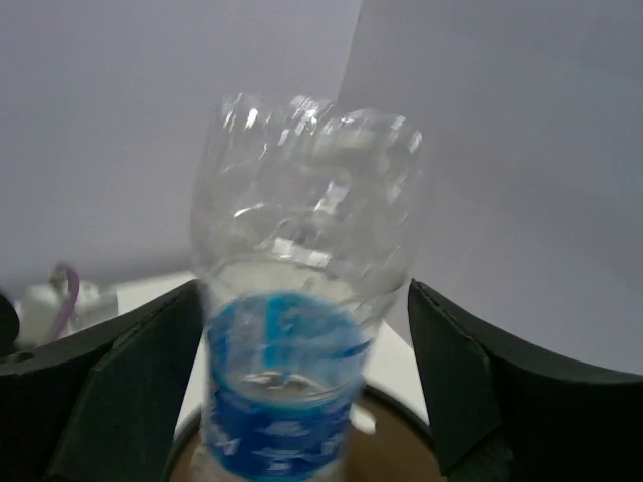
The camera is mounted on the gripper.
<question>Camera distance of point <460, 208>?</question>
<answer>Roughly 24.2 in from the viewpoint.</answer>
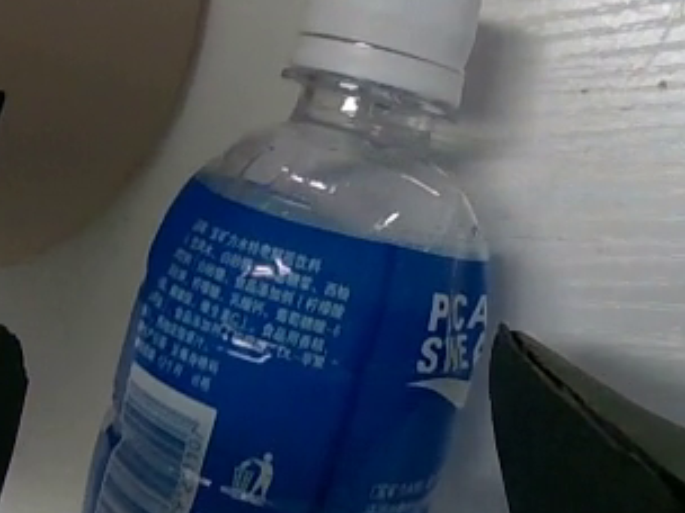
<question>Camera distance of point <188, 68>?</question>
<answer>Roughly 8.3 in from the viewpoint.</answer>
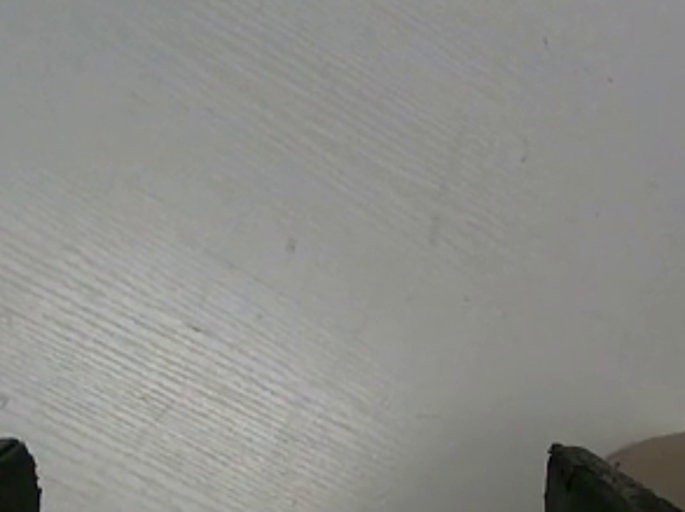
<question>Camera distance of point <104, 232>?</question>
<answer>Roughly 13.5 in from the viewpoint.</answer>
